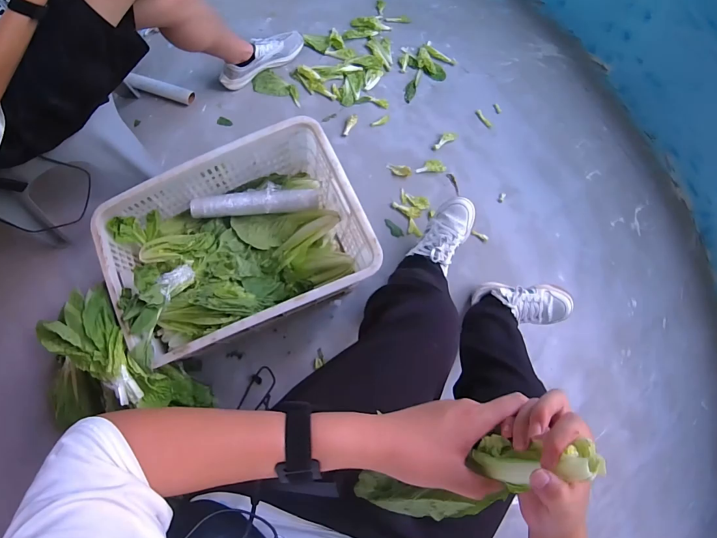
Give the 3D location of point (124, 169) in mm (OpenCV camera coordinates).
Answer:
(-550, -245, 822)

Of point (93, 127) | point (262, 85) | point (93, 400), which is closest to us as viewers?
point (93, 127)

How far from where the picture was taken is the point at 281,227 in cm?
90.3

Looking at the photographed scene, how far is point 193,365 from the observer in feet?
3.16

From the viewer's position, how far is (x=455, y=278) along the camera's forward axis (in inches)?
43.86

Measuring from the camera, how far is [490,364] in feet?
2.18

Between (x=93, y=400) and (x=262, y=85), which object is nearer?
(x=93, y=400)

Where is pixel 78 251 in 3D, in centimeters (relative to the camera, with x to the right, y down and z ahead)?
(-81.3, -6.1, 97.0)

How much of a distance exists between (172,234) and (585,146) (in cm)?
141.2

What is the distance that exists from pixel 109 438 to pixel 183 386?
1.649 ft

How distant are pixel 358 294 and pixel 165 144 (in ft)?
2.31

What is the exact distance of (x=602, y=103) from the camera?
135.5 cm

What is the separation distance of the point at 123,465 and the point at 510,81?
1.48 metres

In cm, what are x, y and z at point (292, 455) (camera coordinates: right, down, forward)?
(-5.0, 14.8, 29.3)

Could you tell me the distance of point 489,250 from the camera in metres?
1.12

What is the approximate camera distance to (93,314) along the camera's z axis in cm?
66.3

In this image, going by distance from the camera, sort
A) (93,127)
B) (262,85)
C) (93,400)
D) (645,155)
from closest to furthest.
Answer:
(93,127)
(93,400)
(262,85)
(645,155)

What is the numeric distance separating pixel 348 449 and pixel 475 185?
1.00 metres

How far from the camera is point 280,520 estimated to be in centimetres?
37.6

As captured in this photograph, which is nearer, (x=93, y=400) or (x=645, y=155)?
(x=93, y=400)

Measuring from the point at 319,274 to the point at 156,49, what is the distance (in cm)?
94.6

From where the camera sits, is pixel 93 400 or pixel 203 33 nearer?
pixel 203 33

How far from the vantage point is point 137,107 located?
1037mm
